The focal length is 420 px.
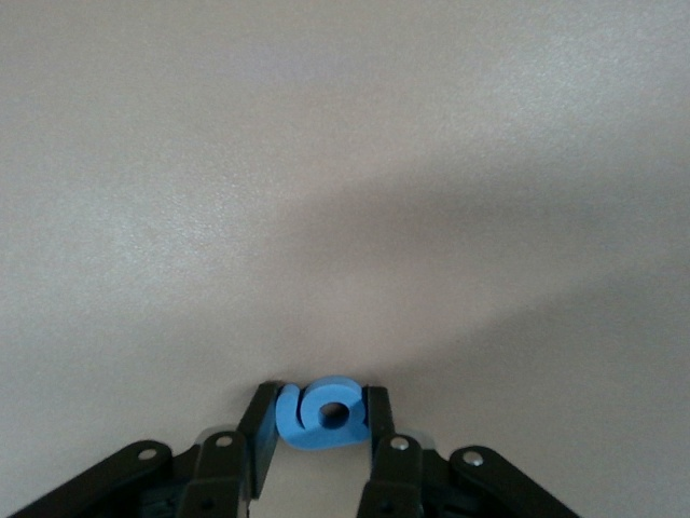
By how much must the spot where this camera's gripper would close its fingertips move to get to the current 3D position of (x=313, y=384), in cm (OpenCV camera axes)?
(-0.2, -1.8, -1.2)

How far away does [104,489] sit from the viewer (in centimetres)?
9.5

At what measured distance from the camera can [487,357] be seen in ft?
0.509

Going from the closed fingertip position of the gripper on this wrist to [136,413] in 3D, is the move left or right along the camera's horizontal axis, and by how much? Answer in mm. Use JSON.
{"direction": "left", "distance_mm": 71}

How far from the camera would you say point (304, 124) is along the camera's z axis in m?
0.147

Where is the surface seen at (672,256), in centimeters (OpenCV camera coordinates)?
(11.8, -0.3, 15.0)

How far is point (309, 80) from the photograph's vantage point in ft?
0.476

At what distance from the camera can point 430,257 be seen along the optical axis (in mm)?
151

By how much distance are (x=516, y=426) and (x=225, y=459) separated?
0.109 m

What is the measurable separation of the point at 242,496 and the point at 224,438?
0.093ft

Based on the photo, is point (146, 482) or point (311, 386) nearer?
point (146, 482)

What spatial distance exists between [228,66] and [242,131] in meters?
0.023

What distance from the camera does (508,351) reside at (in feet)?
0.508

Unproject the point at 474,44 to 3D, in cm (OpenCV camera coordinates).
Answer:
(4.4, -7.6, 14.3)

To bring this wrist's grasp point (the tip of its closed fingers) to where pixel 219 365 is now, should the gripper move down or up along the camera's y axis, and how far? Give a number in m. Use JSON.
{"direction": "up", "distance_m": 0.024}

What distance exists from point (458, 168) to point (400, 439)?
0.092 metres

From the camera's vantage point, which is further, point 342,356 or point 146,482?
point 342,356

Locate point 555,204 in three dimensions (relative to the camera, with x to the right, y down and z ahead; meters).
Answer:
(0.074, -0.021, 0.149)

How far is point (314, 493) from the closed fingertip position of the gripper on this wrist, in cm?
2.8

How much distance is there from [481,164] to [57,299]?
0.535 feet

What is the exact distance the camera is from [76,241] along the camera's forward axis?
0.152m

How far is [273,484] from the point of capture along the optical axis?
0.161 m

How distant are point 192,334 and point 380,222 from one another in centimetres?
8.1

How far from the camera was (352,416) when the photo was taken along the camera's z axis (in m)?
0.144

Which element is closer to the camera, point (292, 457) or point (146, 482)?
point (146, 482)
